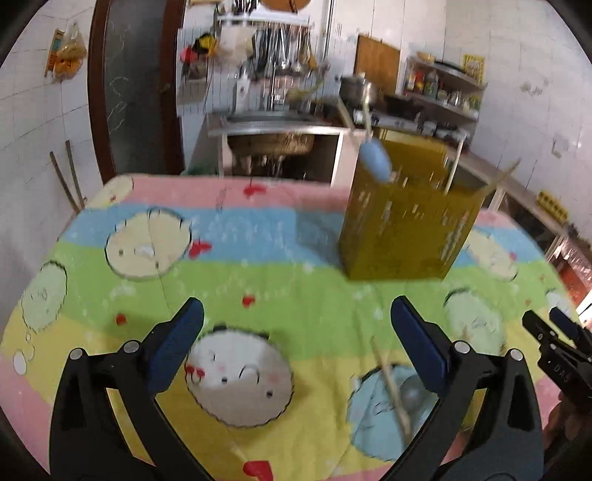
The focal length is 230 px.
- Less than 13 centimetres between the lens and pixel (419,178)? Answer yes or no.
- no
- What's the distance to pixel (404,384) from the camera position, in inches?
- 6.4 inches
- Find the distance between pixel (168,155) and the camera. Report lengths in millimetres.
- 1281 millimetres
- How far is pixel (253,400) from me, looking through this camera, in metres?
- 0.149 metres
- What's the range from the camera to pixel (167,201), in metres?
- 0.347 metres
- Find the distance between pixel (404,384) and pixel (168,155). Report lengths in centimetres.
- 160.9 centimetres
